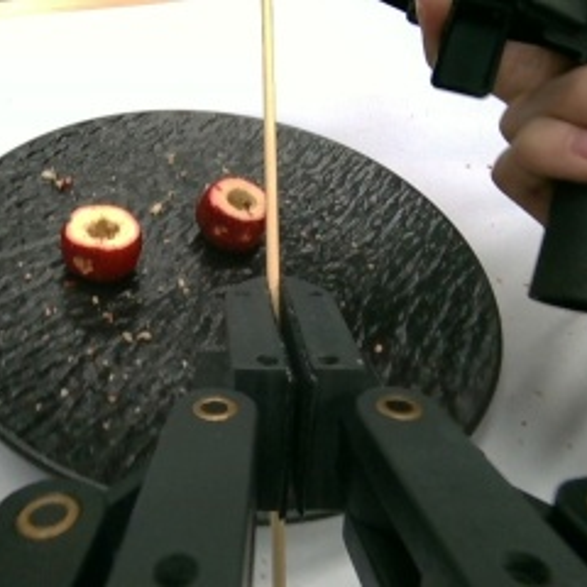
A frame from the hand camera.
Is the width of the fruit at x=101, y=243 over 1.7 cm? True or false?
True.

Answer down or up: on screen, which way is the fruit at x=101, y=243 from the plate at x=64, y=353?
Up.

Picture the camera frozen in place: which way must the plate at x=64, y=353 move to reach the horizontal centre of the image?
Right.

